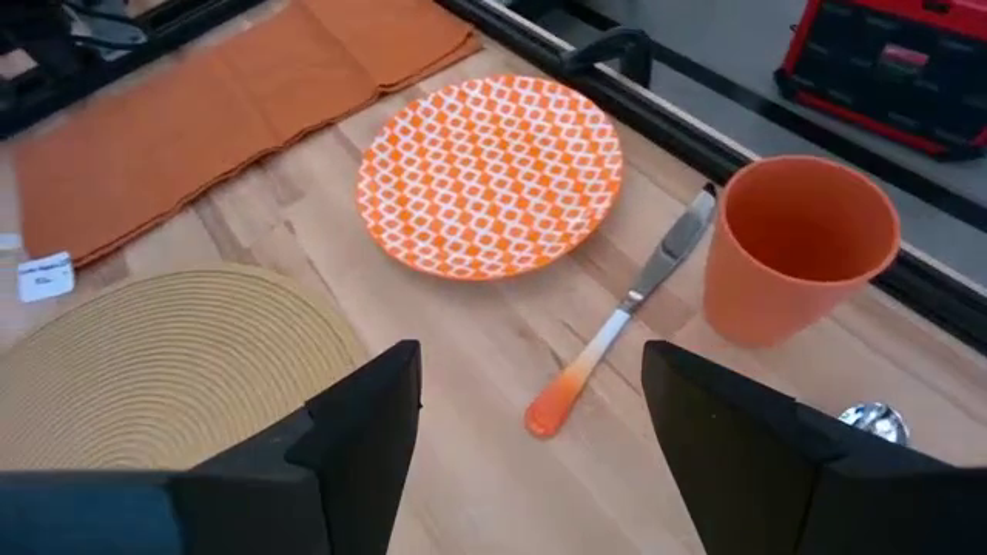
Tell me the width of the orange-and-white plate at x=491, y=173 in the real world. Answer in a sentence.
The orange-and-white plate at x=491, y=173 is approximately 21.1 cm in width.
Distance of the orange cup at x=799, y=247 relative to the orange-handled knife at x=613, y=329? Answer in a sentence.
Taking depth into account, the orange-handled knife at x=613, y=329 and the orange cup at x=799, y=247 are 11.9 cm apart.
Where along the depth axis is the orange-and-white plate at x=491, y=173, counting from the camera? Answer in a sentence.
The distance from the camera to the orange-and-white plate at x=491, y=173 is 41.2 cm.
